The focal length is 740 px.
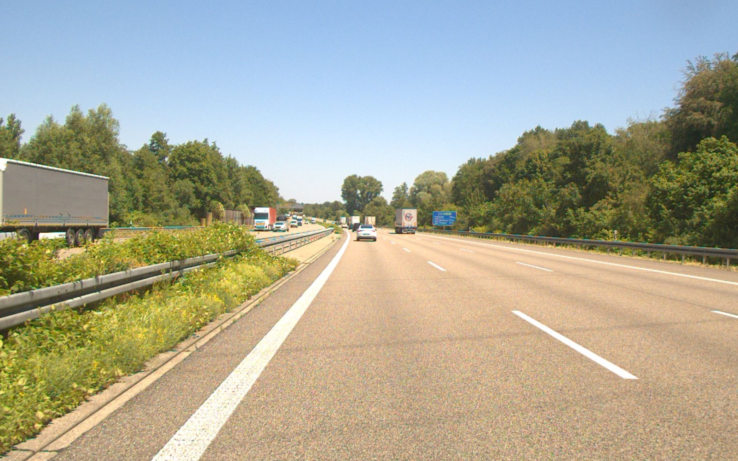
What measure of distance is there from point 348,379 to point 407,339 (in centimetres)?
262

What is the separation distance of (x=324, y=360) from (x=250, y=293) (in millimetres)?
7310

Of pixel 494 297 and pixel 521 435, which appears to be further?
pixel 494 297

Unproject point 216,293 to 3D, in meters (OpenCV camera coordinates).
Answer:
(-2.65, 1.03, 12.98)

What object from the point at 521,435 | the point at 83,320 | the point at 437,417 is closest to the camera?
the point at 521,435

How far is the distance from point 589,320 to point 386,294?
5317 mm

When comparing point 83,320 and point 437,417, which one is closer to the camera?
point 437,417

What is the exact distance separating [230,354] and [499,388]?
3422 mm

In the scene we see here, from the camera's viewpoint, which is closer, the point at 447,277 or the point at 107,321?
the point at 107,321

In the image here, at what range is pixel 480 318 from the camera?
40.1 feet

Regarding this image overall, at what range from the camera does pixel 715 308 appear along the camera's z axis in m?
13.6

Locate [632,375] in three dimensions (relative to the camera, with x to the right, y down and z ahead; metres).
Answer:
(2.71, 1.42, 7.58)

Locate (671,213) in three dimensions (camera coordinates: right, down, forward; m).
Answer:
(17.13, -0.90, 41.62)

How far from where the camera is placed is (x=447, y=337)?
10.3 m

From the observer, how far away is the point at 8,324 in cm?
710

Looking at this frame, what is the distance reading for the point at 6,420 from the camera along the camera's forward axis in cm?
535

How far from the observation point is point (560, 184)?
62676 mm

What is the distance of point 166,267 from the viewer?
12.2 m

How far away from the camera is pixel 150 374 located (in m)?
7.80

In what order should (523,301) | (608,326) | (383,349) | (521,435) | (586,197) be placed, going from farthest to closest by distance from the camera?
(586,197) > (523,301) > (608,326) > (383,349) > (521,435)

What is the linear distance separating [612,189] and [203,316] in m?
51.6

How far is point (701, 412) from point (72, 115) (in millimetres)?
70244

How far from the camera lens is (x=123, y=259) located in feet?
35.8
